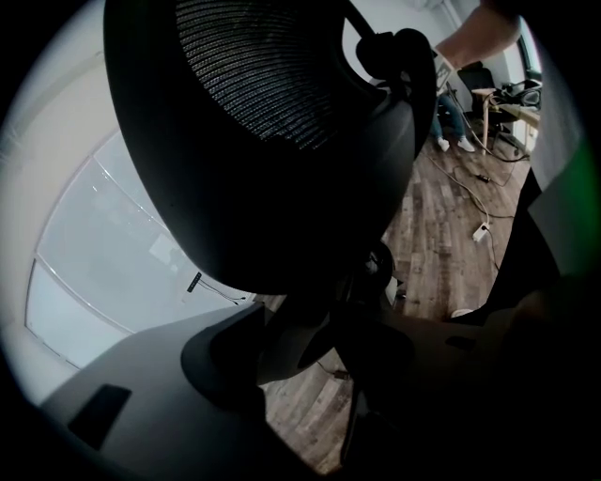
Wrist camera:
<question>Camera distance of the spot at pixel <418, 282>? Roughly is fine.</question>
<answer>79cm</answer>
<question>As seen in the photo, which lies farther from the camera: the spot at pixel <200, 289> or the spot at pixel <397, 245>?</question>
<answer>the spot at pixel <200, 289></answer>
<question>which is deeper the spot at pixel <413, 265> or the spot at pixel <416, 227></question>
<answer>the spot at pixel <416, 227></answer>
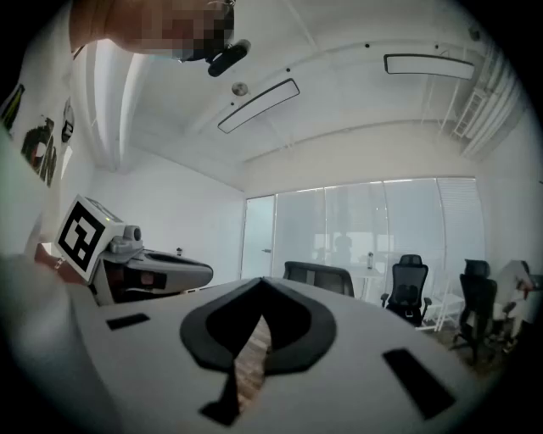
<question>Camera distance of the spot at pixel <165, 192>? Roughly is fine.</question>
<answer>201cm</answer>
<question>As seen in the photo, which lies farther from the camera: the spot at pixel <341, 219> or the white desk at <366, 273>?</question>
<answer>the spot at pixel <341, 219></answer>
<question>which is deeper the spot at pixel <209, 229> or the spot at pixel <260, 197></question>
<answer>the spot at pixel <260, 197></answer>
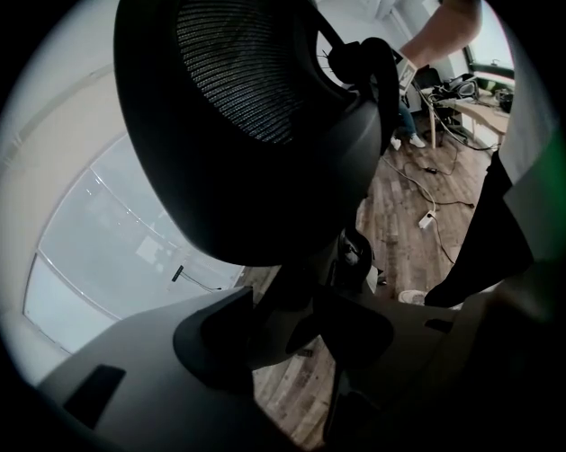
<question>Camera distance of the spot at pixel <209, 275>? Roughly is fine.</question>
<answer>157cm</answer>
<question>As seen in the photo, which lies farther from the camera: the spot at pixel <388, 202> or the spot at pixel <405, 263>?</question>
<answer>the spot at pixel <388, 202></answer>
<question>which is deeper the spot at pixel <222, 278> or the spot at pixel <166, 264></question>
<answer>the spot at pixel <222, 278></answer>
